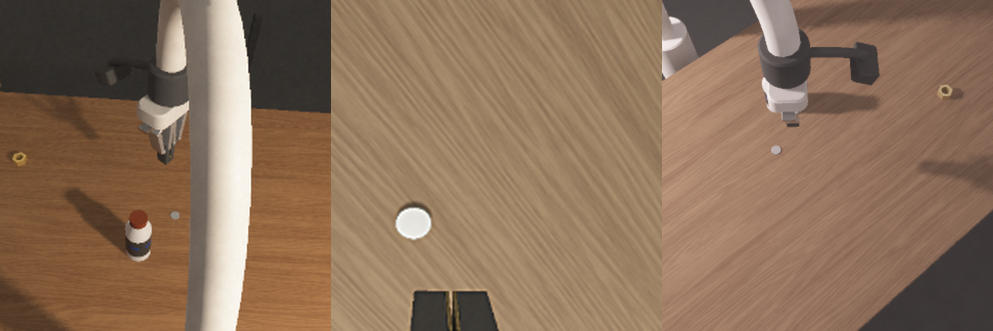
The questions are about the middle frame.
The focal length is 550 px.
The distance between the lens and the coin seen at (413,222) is 28.7 cm.
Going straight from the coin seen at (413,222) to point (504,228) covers 4.9 cm.
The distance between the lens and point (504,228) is 29.9 cm.
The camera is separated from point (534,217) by 29.8 cm.
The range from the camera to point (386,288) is 30.4 cm.
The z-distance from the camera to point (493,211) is 29.4 cm.
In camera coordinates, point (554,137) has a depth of 28.1 cm.
